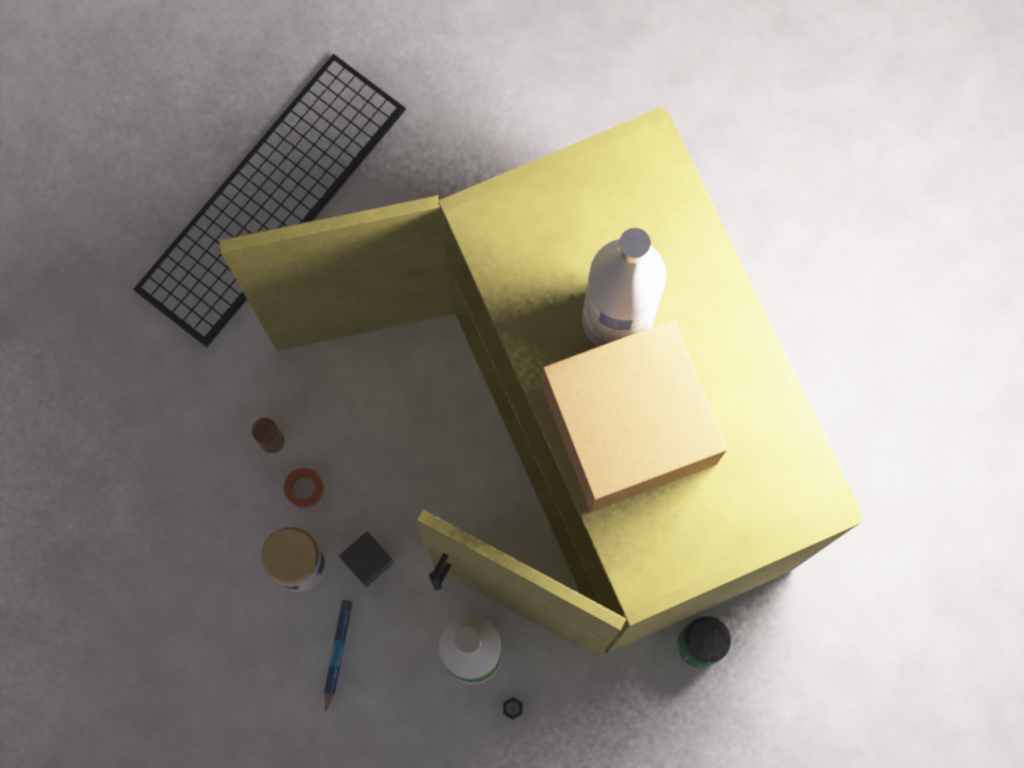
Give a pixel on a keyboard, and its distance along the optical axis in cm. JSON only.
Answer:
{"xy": [270, 193], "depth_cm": 256.9}

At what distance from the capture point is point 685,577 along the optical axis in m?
1.98

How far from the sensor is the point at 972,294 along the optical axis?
2558mm

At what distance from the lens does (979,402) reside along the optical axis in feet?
8.29

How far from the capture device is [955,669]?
8.057 feet

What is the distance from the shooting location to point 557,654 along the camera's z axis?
246.0 cm

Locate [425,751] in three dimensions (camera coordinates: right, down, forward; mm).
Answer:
(-113, 480, 2434)

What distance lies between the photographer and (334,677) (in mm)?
2440

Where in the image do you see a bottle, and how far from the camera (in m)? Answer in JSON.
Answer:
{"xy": [470, 649], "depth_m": 2.162}

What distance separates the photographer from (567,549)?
2.47m

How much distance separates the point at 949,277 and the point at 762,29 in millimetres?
438

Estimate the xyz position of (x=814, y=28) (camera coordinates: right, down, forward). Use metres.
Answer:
(0.427, -0.502, 2.636)

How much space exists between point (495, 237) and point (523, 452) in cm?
51.4

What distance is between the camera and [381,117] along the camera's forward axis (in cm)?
259.1

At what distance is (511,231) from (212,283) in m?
0.64

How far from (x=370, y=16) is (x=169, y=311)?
1.668 feet
